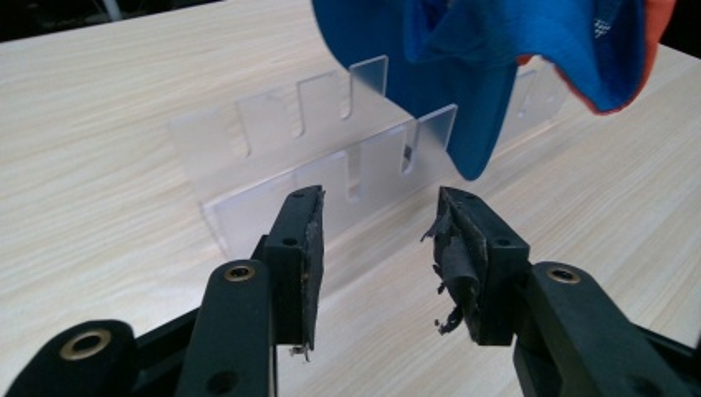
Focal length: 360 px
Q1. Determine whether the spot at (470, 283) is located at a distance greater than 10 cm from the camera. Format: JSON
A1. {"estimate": false}

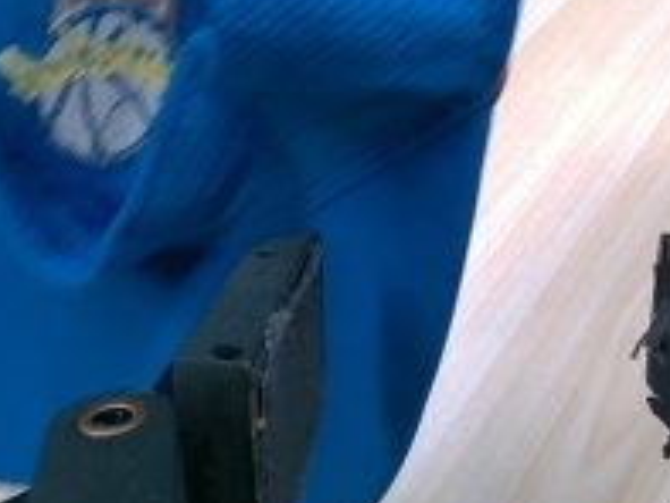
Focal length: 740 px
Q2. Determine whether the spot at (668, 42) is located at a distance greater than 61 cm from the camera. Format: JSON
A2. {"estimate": false}

